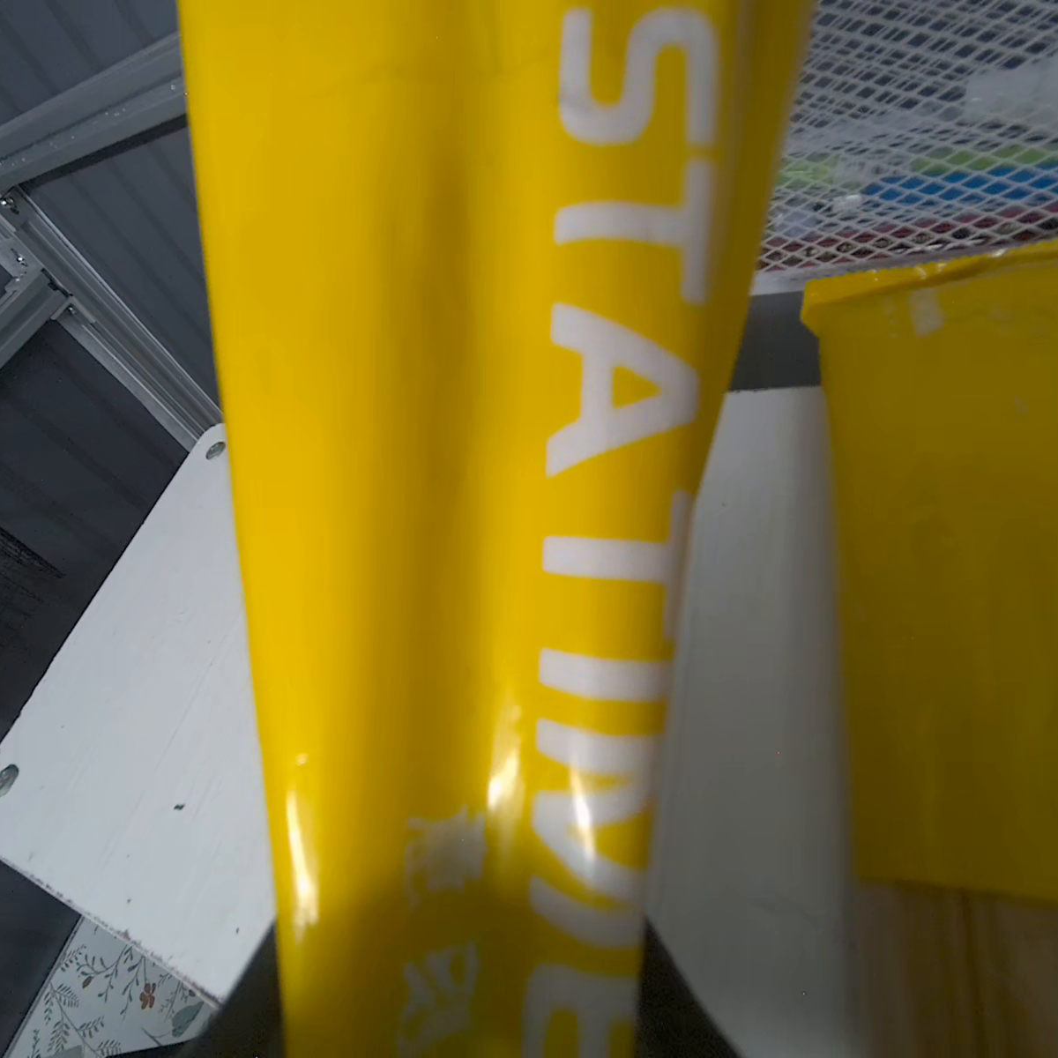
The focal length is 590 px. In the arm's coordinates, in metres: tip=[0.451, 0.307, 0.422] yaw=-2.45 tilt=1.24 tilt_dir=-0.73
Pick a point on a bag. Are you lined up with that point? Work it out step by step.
Bag: pixel (451, 459)
Going straight down, the gripper lands at: (455, 853)
Error right in the picture: about 0.024 m
Error up in the picture: about 0.016 m
Picture right, in the arm's axes = (cos(yaw), sin(yaw)) = (cos(-2.45), sin(-2.45)) = (-0.770, -0.638)
Picture up, in the arm's axes = (-sin(yaw), cos(yaw)) = (0.638, -0.770)
Move = error right * picture right + error up * picture up = 0.024 * (-0.770, -0.638) + 0.016 * (0.638, -0.770) = (-0.008, -0.028) m
New position = tip + move = (0.451, 0.307) + (-0.008, -0.028) = (0.443, 0.279) m
Distance to move = sqrt((-0.008)^2 + (-0.028)^2) = 0.029 m
Lined up (within 0.02 m)? 0.029 >= 0.02, so no
